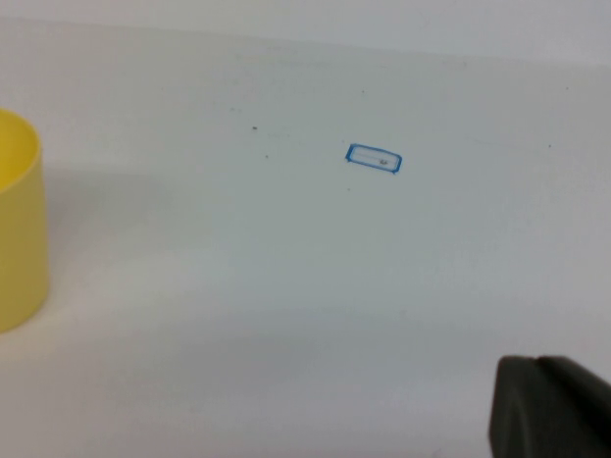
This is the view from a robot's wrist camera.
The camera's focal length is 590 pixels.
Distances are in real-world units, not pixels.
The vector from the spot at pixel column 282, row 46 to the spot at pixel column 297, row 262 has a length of 10.4 in.
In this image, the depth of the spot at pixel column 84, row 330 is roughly 11.3 in.
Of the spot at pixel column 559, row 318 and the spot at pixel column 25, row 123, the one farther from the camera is the spot at pixel column 559, row 318.
